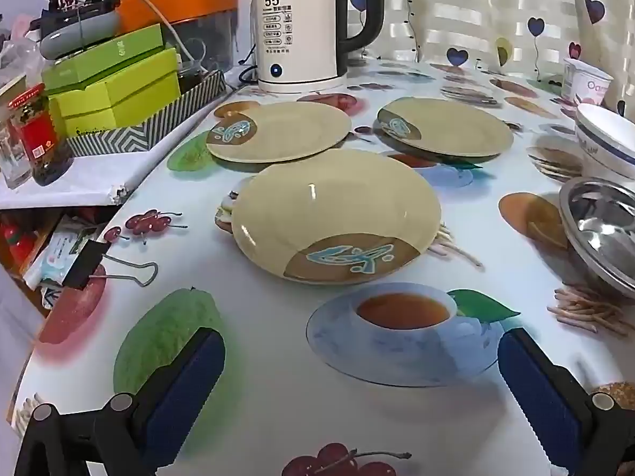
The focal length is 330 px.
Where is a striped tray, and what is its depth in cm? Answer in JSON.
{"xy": [133, 138], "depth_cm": 32.4}
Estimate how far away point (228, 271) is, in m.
0.203
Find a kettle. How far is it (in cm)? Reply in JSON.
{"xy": [305, 44], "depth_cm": 40.5}
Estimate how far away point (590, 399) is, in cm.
6.3
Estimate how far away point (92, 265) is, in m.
0.199
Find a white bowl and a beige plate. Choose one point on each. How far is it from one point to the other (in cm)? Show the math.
White bowl: at (622, 153), depth ~ 22.0 cm
Beige plate: at (338, 215), depth ~ 23.6 cm
Difference across the image ~ 26.4 cm
Depth difference = 23.6 - 22.0 = 1.6 cm
Straight-line distance = sqrt(difference across the image**2 + depth difference**2) = sqrt(26.4**2 + 1.6**2) = 26.4 cm
